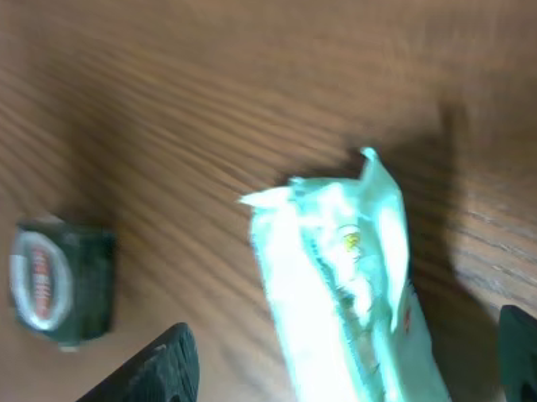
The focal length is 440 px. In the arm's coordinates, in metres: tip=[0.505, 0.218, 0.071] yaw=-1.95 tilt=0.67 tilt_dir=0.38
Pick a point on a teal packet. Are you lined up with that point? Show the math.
Teal packet: at (328, 221)
Where the gripper would land, going straight down: (405, 312)
Offset right in the image ~ -0.021 m
Offset up in the image ~ 0.028 m
Image right, in the arm's axes = (cos(yaw), sin(yaw)) = (cos(-1.95), sin(-1.95)) = (-0.370, -0.929)
Image up, in the arm's axes = (-sin(yaw), cos(yaw)) = (0.929, -0.370)
Move = offset right * image right + offset up * image up = -0.021 * (-0.370, -0.929) + 0.028 * (0.929, -0.370) = (0.034, 0.009) m
Target = tip + move = (0.505, 0.218) + (0.034, 0.009) = (0.539, 0.227) m
Length of the move = sqrt(0.034**2 + 0.009**2) = 0.035 m
Lined up (within 0.02 m)? 0.035 >= 0.02, so no
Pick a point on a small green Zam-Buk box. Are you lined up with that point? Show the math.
Small green Zam-Buk box: at (61, 265)
Where the gripper would land, going straight down: (405, 312)
Offset right in the image ~ -0.193 m
Offset up in the image ~ 0.001 m
Image right, in the arm's axes = (cos(yaw), sin(yaw)) = (cos(-1.95), sin(-1.95)) = (-0.370, -0.929)
Image up, in the arm's axes = (-sin(yaw), cos(yaw)) = (0.929, -0.370)
Move = offset right * image right + offset up * image up = -0.193 * (-0.370, -0.929) + 0.001 * (0.929, -0.370) = (0.072, 0.179) m
Target = tip + move = (0.505, 0.218) + (0.072, 0.179) = (0.577, 0.397) m
Length of the move = sqrt(0.072**2 + 0.179**2) = 0.193 m
Lined up (within 0.02 m)? 0.193 >= 0.02, so no
